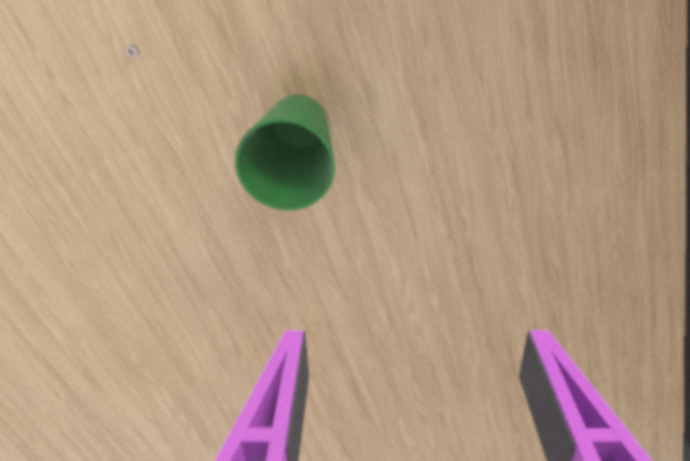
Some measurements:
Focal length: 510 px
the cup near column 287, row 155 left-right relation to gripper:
Left.
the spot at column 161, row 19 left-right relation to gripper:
Left.
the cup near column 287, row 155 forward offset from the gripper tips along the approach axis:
379 millimetres.
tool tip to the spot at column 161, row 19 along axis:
402 millimetres.
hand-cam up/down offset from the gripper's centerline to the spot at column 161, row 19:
Up by 16 millimetres.
